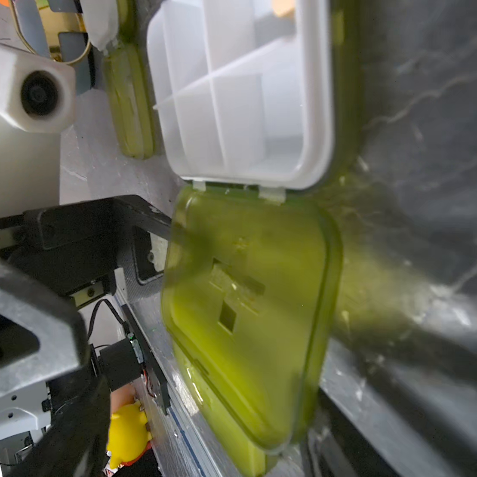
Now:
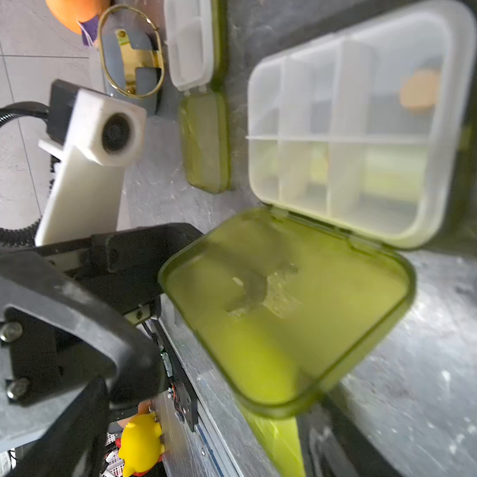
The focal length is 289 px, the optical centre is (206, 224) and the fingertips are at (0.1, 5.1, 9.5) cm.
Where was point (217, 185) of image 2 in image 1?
[143, 149]
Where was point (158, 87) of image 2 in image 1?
[86, 53]
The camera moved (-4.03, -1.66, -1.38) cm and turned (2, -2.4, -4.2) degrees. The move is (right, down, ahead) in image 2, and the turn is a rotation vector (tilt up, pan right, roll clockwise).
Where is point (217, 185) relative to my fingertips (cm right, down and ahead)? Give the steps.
In image 1: (143, 149)
Lens distortion: small
Without the rotation = (143, 149) rotated by (-2, 2.4, 4.2) degrees = (161, 156)
Parallax in x = 161 - 217 = -56 px
Pixels from centre = 161 - 206 = -45 px
Depth = (focal length * move right - pixels from centre * move ahead) / parallax = (289 * (-4.03) - (-45) * (-1.38)) / (-56) = (-1164.67 - 62.1) / (-56) = -1226.77 / (-56) = 21.9 cm
Right of the camera ~ 0.8 cm
Down from the camera ~ -2.7 cm
Offset = (right, down, depth) - fingertips = (0.8, -2.7, 21.9) - (0.1, 5.1, 9.5) = (0.7, -7.8, 12.4) cm
Between the fingers? no
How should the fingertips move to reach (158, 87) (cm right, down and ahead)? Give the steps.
In image 1: (86, 53)
Lens distortion: small
Without the rotation = (86, 53) rotated by (-2, 2.4, 4.2) degrees = (114, 61)
Parallax in x = 114 - 158 = -44 px
Pixels from centre = 114 - 206 = -92 px
Depth = (focal length * move right - pixels from centre * move ahead) / parallax = (289 * (-4.03) - (-92) * (-1.38)) / (-44) = (-1164.67 - 126.96) / (-44) = -1291.63 / (-44) = 29.4 cm
Right of the camera ~ -4.8 cm
Down from the camera ~ -13.0 cm
Offset = (right, down, depth) - fingertips = (-4.8, -13.0, 29.4) - (0.1, 5.1, 9.5) = (-4.9, -18.1, 19.9) cm
Between the fingers? no
